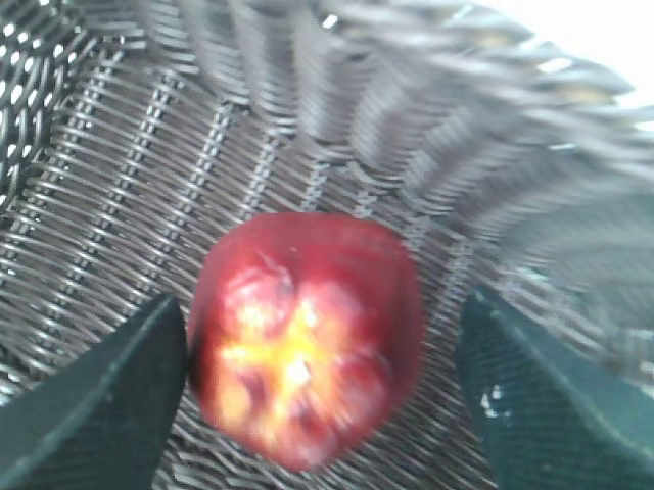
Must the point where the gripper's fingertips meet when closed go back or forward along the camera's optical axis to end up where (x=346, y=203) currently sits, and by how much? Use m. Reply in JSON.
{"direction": "forward", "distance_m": 0.071}

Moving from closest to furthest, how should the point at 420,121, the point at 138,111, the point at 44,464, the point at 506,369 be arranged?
the point at 44,464 < the point at 506,369 < the point at 420,121 < the point at 138,111

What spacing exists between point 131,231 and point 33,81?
6.5cm

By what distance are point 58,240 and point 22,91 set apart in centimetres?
5.7

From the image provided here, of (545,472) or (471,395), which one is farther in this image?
(471,395)

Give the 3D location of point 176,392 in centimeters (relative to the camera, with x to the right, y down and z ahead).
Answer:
(-3.4, 3.7, 11.3)

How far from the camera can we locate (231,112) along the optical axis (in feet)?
0.627

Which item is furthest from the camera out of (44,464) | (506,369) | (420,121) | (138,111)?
(138,111)

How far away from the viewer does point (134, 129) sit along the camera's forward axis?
0.635 feet

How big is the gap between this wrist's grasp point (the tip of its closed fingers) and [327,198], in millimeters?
80

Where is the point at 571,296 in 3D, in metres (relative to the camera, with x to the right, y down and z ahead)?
(0.090, 0.026, 0.188)

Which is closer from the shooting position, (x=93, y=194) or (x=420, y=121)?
(x=420, y=121)

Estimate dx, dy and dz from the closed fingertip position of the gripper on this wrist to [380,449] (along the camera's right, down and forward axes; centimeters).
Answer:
(2.2, 6.5, 8.4)

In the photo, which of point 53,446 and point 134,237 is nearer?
point 53,446

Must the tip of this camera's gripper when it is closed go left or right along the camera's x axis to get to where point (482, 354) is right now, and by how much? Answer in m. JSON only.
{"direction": "right", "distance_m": 0.033}

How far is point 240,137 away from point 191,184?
27 millimetres

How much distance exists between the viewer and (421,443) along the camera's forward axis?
0.204 m

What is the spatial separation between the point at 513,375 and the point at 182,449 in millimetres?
162

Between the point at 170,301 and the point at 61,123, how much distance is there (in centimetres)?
12.1

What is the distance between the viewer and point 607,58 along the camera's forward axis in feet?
0.663

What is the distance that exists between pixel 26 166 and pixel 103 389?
149mm

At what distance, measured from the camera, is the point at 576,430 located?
7.1cm

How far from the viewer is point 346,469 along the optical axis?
20.6 centimetres

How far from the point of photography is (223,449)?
0.679 feet

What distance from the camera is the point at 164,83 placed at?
0.191 meters

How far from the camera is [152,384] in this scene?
99 mm

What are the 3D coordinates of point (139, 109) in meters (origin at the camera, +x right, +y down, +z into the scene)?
(-0.073, -0.045, 0.193)
